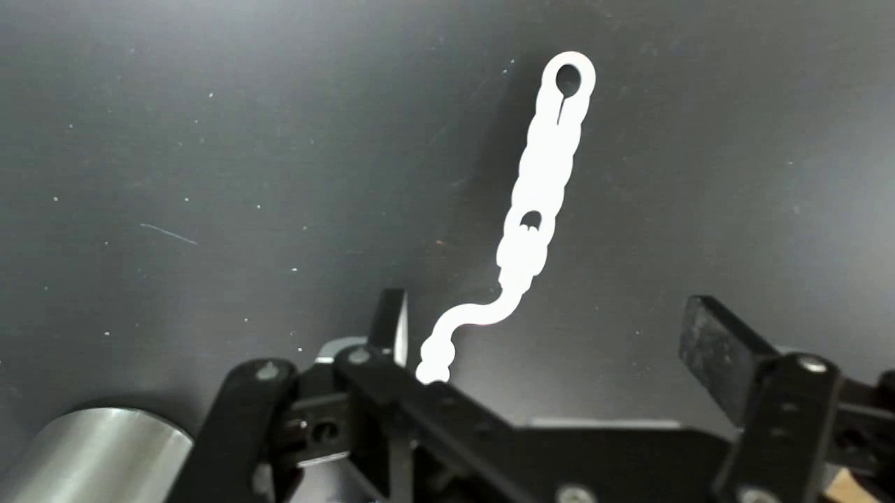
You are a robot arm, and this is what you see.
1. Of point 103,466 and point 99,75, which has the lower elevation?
Point 99,75
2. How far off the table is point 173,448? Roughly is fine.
17mm
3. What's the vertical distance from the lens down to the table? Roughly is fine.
238mm
